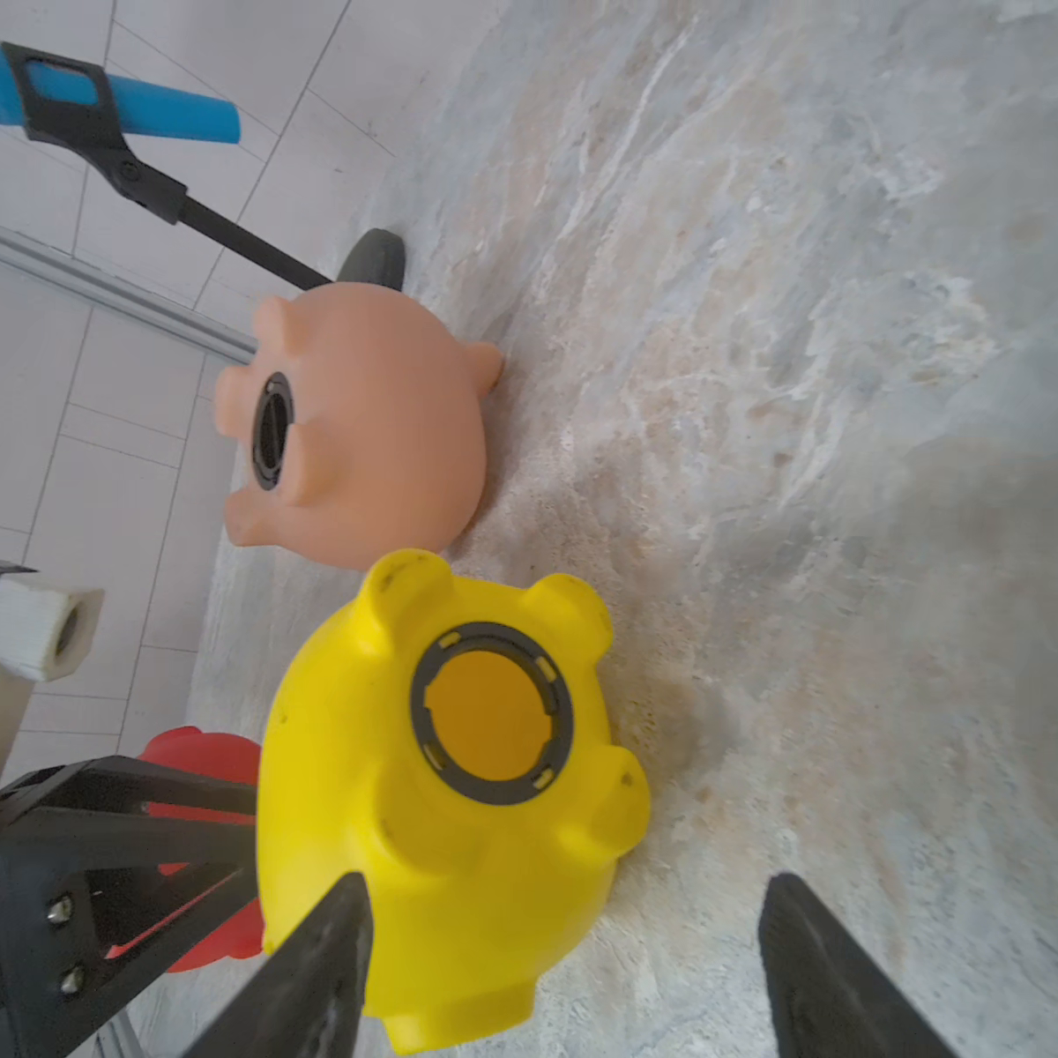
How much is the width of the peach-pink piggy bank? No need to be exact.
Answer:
5 inches
